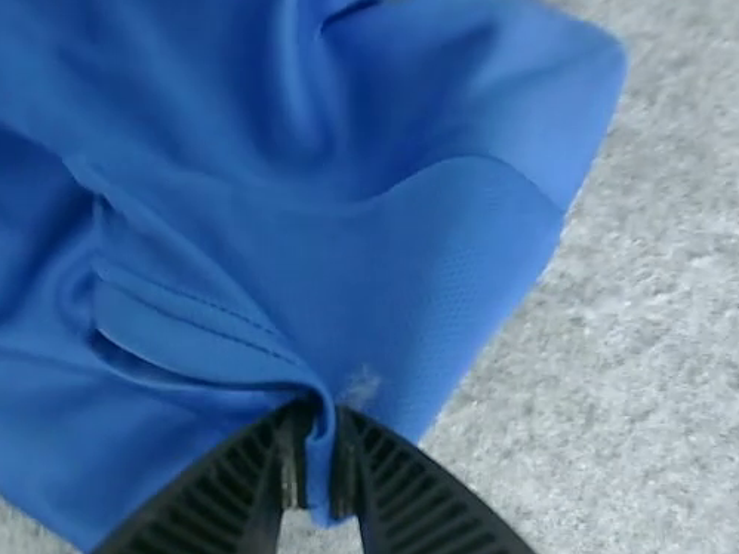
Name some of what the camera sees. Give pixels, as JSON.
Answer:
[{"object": "blue shirt", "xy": [292, 217]}]

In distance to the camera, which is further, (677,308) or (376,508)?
(677,308)

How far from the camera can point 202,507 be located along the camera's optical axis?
0.10 metres

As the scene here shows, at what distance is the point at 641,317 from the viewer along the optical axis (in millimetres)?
249

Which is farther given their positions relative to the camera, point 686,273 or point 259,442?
point 686,273

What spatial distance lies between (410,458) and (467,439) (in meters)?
0.15

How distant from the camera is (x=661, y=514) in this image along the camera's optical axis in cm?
26.0

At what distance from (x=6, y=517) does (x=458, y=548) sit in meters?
0.24

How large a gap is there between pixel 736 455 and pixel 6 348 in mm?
263

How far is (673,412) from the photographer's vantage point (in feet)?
0.83

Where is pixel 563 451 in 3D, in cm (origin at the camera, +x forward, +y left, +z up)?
(25.7, -7.5, -6.8)

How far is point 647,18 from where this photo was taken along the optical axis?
0.23 metres

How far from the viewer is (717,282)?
0.25 meters

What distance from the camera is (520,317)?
0.823ft

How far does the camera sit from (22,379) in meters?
0.21

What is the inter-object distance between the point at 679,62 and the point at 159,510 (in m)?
0.22

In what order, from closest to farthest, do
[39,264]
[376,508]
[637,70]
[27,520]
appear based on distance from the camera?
1. [376,508]
2. [39,264]
3. [637,70]
4. [27,520]

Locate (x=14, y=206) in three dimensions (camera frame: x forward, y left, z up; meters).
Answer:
(0.208, 0.108, 0.021)
